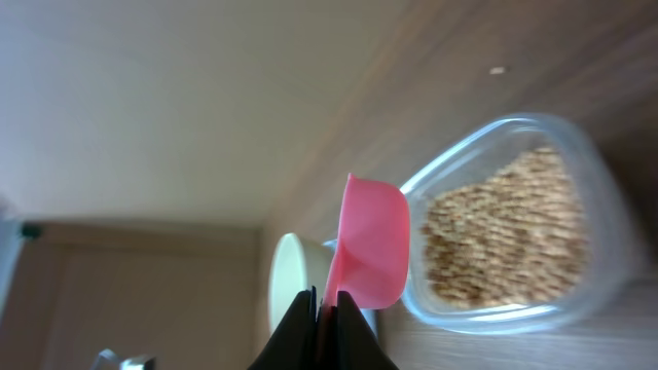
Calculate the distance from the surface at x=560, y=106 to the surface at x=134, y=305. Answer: The direct distance between the surface at x=560, y=106 and the surface at x=134, y=305 works out to 1229 mm.
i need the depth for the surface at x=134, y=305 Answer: Seen from the camera, the surface at x=134, y=305 lies at a depth of 1068 mm.
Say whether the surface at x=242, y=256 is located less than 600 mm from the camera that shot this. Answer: no
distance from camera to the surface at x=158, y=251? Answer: Relative to the camera, the surface at x=158, y=251 sits at a depth of 1151 mm.
